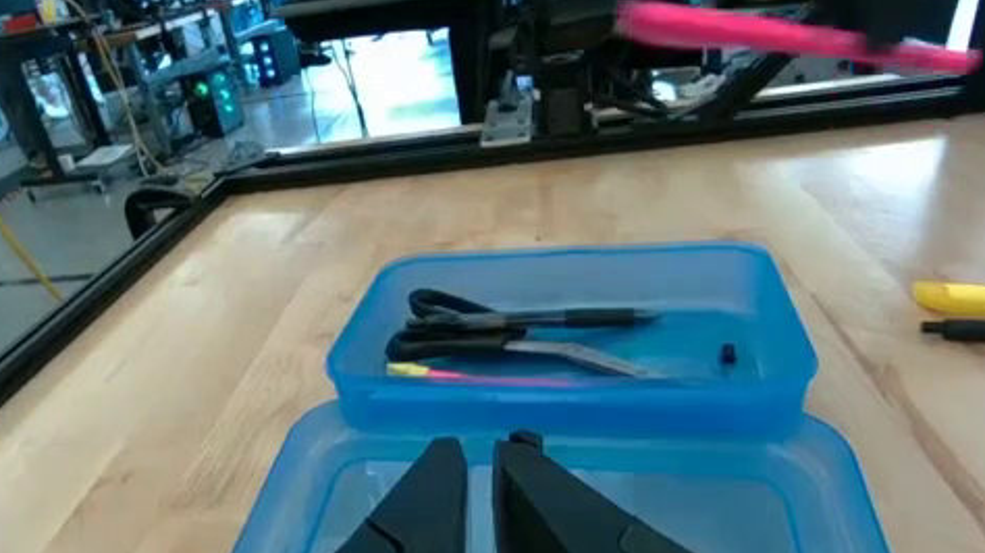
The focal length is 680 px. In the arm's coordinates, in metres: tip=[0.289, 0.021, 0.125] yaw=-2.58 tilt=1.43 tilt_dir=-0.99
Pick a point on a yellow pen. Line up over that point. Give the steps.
Yellow pen: pixel (956, 300)
Where the gripper would land: below the image
Offset right in the image ~ 0.257 m
Offset up in the image ~ 0.226 m
Image right, in the arm's axes = (cos(yaw), sin(yaw)) = (cos(-2.58), sin(-2.58)) = (-0.846, -0.533)
Image up, in the arm's axes = (-sin(yaw), cos(yaw)) = (0.533, -0.846)
Move = offset right * image right + offset up * image up = 0.257 * (-0.846, -0.533) + 0.226 * (0.533, -0.846) = (-0.097, -0.328) m
New position = tip + move = (0.289, 0.021) + (-0.097, -0.328) = (0.192, -0.307) m
Distance to move = sqrt((-0.097)**2 + (-0.328)**2) = 0.342 m
Lined up to begin with (within 0.02 m)? 0.342 >= 0.02, so no
